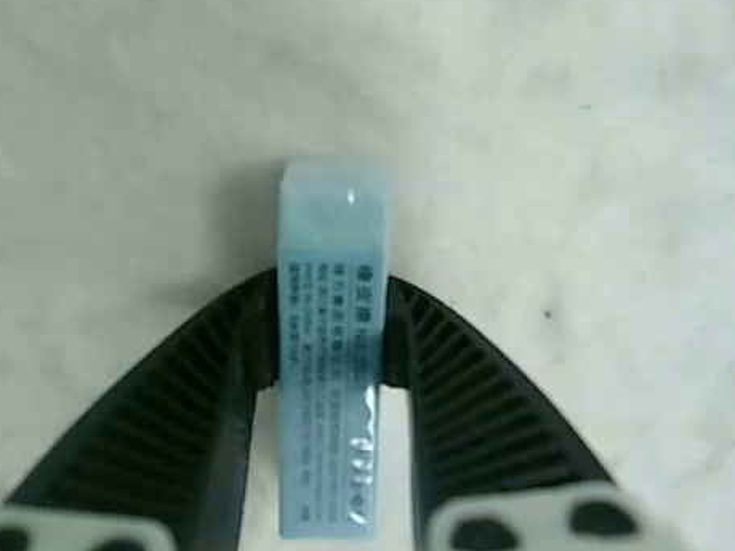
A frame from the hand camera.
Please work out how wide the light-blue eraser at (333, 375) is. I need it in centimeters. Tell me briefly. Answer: The true width of the light-blue eraser at (333, 375) is 1.6 centimeters.
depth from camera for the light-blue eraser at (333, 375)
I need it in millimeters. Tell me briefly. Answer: The depth of the light-blue eraser at (333, 375) is 116 millimeters.
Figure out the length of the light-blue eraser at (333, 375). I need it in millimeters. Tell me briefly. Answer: The estimated length of the light-blue eraser at (333, 375) is 65 millimeters.
